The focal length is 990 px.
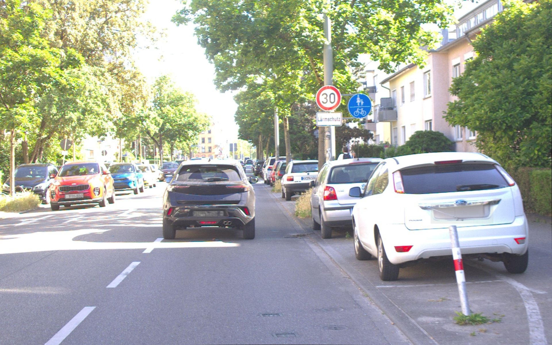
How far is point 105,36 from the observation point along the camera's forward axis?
5685 centimetres

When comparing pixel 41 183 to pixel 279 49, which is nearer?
pixel 279 49

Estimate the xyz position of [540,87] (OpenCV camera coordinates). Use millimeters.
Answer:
(5404, -1640, 19952)

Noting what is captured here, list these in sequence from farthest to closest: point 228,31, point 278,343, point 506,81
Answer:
point 228,31 > point 506,81 > point 278,343

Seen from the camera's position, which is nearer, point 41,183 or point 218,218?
point 218,218

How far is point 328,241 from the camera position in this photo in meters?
18.1

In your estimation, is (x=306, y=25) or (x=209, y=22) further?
(x=209, y=22)

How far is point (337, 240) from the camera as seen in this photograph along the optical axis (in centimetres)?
1821

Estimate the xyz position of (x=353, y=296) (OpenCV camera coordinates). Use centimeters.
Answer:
(87, 138, 1075)

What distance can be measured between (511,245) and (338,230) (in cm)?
748

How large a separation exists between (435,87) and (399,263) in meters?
54.0

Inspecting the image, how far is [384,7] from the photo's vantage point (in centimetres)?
2656

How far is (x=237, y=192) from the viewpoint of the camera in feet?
59.3

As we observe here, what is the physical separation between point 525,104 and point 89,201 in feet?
58.6

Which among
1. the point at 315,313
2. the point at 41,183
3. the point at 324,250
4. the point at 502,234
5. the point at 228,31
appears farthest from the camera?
the point at 41,183

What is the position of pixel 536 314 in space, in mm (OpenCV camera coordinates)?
(2360, 1302, 8866)

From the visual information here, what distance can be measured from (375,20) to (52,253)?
12018mm

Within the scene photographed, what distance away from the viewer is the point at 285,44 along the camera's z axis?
75.3 feet

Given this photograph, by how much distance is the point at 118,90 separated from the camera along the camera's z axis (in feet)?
187

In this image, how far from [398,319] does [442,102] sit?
2113 inches

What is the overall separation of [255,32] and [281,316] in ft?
45.0

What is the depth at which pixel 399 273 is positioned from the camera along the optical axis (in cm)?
1157

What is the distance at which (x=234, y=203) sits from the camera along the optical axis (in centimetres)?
1817
